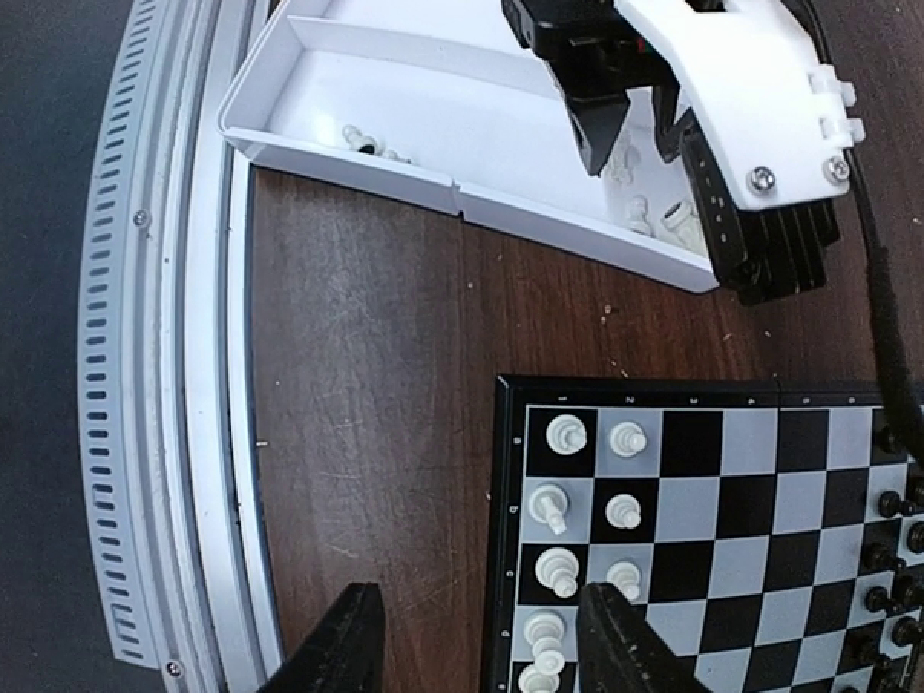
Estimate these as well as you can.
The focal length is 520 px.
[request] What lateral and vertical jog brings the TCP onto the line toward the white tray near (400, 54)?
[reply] Left 4.3 cm; up 12.5 cm
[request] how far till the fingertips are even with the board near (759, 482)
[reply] About 11.1 cm
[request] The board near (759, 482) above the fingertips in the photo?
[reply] Yes
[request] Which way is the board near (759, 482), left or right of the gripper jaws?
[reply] Right
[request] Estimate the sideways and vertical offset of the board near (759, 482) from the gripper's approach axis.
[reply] Right 13.8 cm; down 6.8 cm
